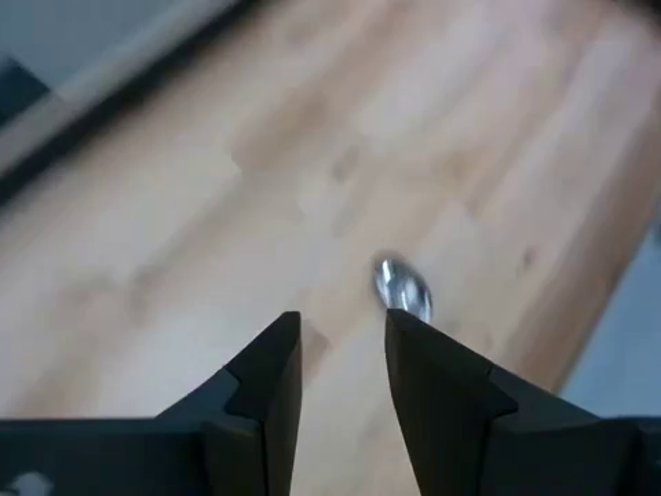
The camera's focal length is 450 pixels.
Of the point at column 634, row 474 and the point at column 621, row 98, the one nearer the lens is the point at column 634, row 474.
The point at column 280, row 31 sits 38.2 cm from the camera.
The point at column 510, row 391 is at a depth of 6.7 cm.
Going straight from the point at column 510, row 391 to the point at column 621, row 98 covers 46.6 cm.
